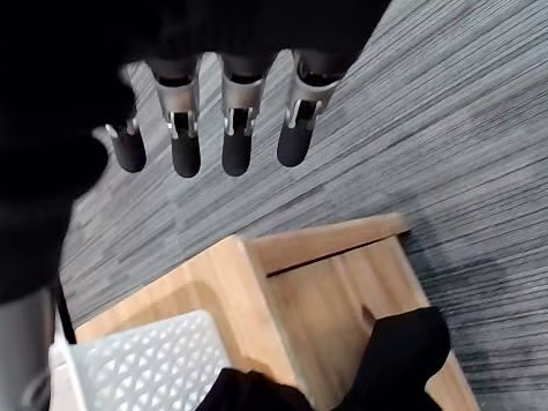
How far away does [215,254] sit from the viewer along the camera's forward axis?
0.349 m

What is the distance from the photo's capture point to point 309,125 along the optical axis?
0.152m

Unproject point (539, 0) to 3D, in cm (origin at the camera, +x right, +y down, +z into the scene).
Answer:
(37.7, -29.0, 59.8)

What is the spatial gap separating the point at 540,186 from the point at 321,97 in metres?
0.596

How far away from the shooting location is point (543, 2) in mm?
594

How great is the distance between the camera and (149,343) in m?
0.261

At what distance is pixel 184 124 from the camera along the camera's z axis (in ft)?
0.552

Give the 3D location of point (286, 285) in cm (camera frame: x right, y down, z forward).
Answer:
(1.3, 8.0, 35.6)

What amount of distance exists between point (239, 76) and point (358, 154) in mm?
662

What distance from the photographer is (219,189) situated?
107.1cm

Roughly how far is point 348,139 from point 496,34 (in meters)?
0.273

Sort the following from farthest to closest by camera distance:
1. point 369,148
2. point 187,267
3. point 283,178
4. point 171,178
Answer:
point 171,178 → point 283,178 → point 369,148 → point 187,267

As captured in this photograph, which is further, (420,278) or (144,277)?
(144,277)

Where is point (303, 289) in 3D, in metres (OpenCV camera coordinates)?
(0.031, 0.088, 0.376)

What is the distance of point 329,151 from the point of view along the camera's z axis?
0.817 m

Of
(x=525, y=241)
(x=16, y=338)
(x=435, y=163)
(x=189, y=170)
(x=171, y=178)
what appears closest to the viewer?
(x=16, y=338)

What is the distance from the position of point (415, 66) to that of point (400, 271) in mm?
366

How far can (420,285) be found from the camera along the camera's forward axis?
0.688m

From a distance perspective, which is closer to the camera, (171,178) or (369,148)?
(369,148)

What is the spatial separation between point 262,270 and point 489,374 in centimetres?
53.4

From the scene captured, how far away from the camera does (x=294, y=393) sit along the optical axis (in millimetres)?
287

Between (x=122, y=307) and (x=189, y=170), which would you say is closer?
(x=189, y=170)

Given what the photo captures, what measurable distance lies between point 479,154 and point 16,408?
703 mm
